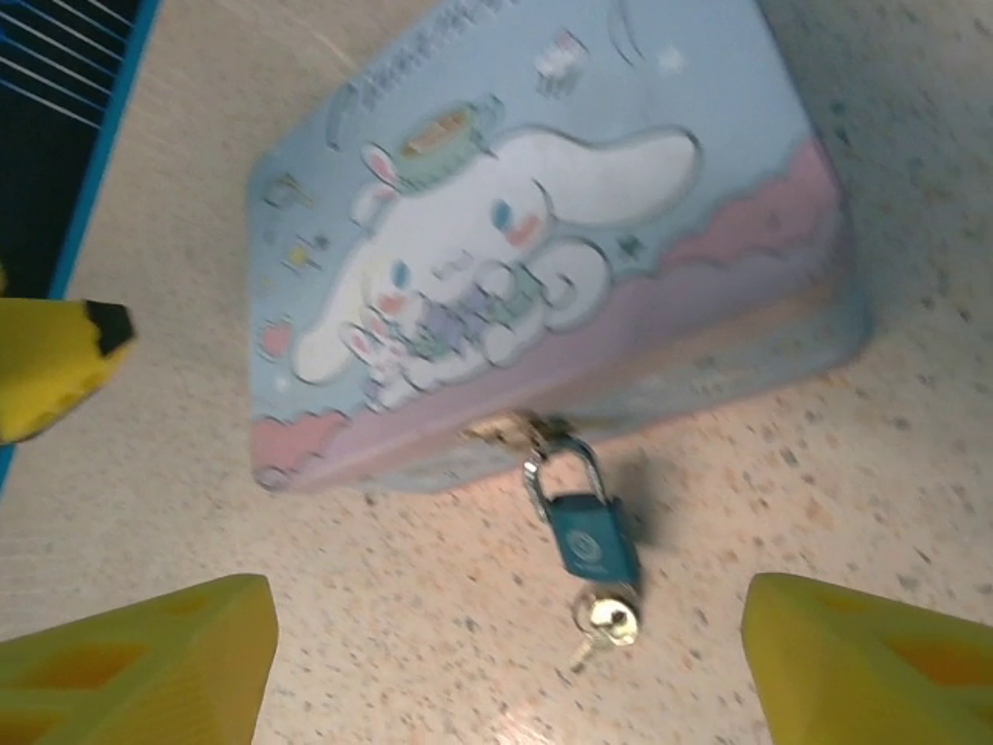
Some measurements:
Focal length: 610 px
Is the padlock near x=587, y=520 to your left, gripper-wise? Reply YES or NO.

NO.

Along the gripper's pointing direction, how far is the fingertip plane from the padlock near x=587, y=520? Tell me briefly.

Roughly 2.7in.

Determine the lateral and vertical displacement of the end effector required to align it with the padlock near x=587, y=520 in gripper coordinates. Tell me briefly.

It's 0.9in right and 1.6in down.

